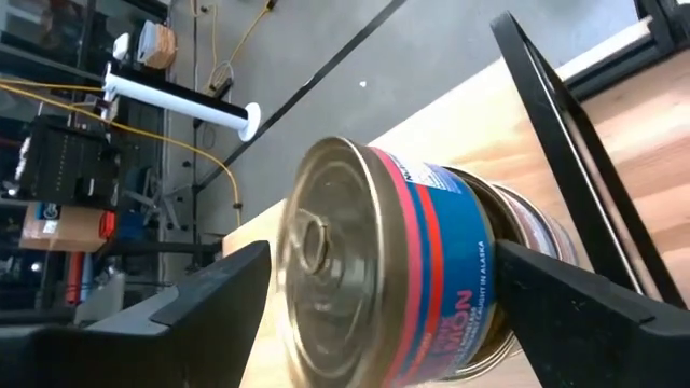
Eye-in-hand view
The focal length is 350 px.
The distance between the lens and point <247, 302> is 9cm.
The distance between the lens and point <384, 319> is 9cm.
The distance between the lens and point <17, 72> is 293cm.
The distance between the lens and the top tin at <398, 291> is 9cm.
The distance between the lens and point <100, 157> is 193cm.
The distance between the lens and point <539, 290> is 8cm.
